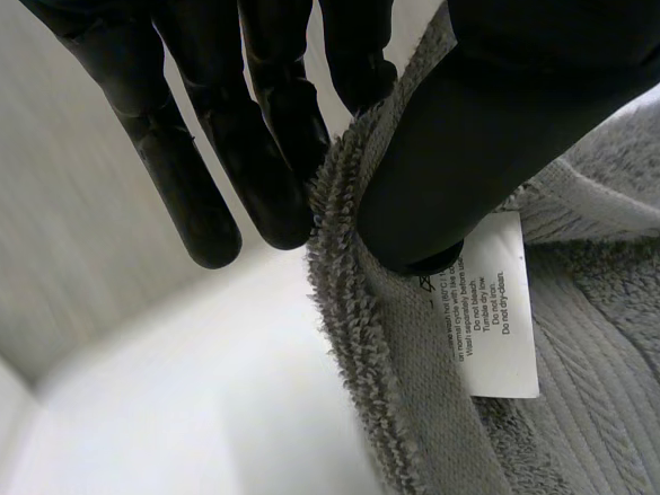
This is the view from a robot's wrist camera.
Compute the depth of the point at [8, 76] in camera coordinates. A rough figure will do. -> 0.50 meters
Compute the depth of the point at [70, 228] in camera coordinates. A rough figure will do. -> 0.57 meters
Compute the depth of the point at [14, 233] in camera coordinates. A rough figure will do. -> 0.55 meters
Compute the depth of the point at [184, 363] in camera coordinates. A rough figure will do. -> 0.48 meters
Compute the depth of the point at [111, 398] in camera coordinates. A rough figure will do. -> 0.48 meters
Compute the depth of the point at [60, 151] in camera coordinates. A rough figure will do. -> 0.54 meters
